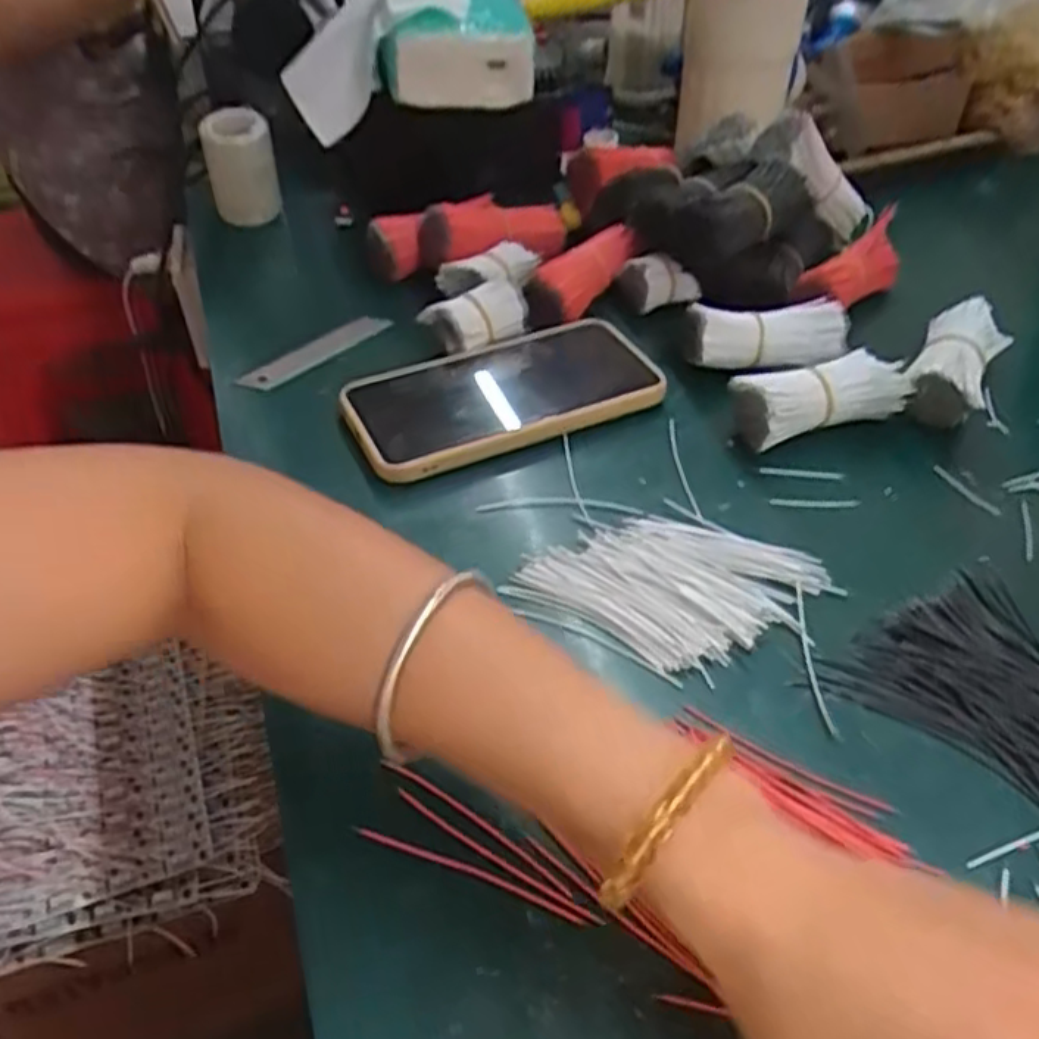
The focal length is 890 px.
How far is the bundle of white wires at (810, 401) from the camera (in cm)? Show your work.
Edge pixels: (734, 418), (908, 374)
Real span across the line of sight: about 9.4 cm
Apparent span = sqrt((908 - 734)^2 + (418 - 374)^2) = 179 px
Depth = focal length * real span / apparent span = 890 * 9.4 / 179 = 46.7 cm
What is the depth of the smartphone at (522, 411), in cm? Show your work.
Edge pixels: (355, 442), (645, 354)
Real span across the line of sight: about 16.3 cm
Apparent span = sqrt((645 - 355)^2 + (442 - 354)^2) = 303 px
Depth = focal length * real span / apparent span = 890 * 16.3 / 303 = 47.9 cm
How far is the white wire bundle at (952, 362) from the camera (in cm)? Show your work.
Edge pixels: (982, 296), (929, 426)
Real span across the line of sight: about 7.7 cm
Apparent span = sqrt((982 - 929)^2 + (426 - 296)^2) = 140 px
Depth = focal length * real span / apparent span = 890 * 7.7 / 140 = 49.0 cm
